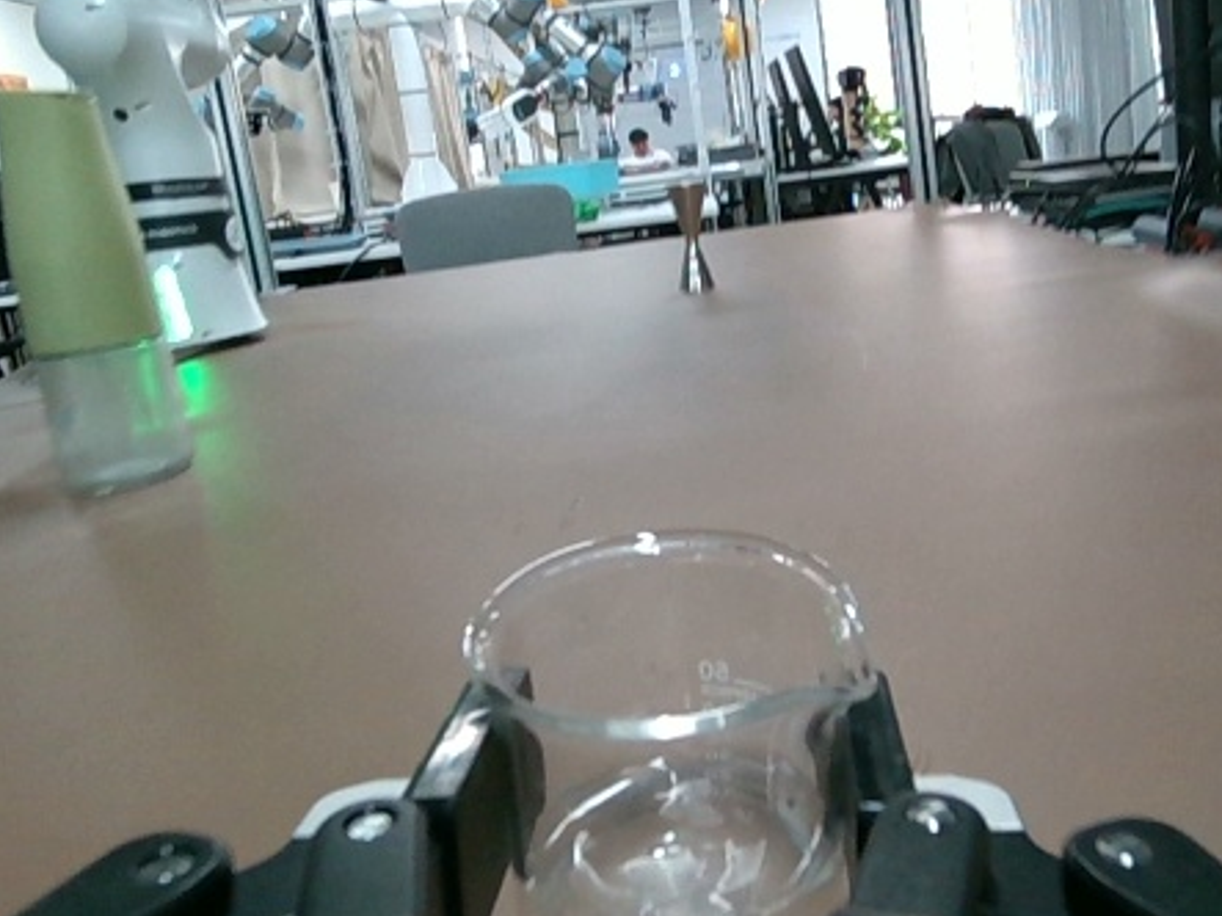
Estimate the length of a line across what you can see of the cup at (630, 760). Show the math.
Actual size ≈ 4.2 cm
Edge pixels: (511, 760), (845, 760)
Apparent size = 845 − 511 = 334 px
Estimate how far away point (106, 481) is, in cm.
61.6
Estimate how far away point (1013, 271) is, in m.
1.024
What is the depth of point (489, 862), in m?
0.133
